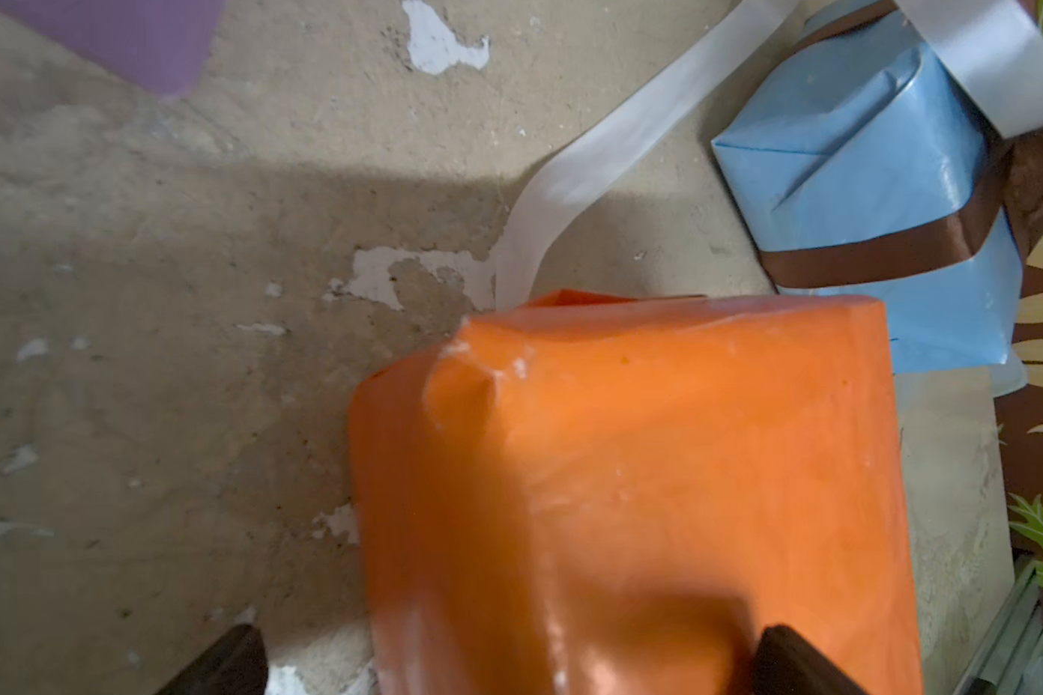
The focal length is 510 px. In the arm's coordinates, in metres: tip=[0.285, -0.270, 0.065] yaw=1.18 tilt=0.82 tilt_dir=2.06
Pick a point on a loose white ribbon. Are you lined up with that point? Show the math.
Loose white ribbon: at (641, 115)
Going straight down, the gripper lands at: (518, 657)
Gap right in the picture: about 0.095 m
Gap up in the picture: about 0.163 m
Picture right, in the arm's axes = (cos(yaw), sin(yaw)) = (cos(1.18), sin(1.18)) = (0.381, 0.925)
Picture up, in the arm's axes = (-sin(yaw), cos(yaw)) = (-0.925, 0.381)
Move = gap right * picture right + gap up * picture up = 0.095 * (0.381, 0.925) + 0.163 * (-0.925, 0.381) = (-0.115, 0.150) m
Target = tip + move = (0.285, -0.270) + (-0.115, 0.150) = (0.170, -0.120) m
Length of the move = sqrt((-0.115)^2 + 0.150^2) = 0.189 m
Lined up (within 0.02 m)? 0.189 >= 0.02, so no
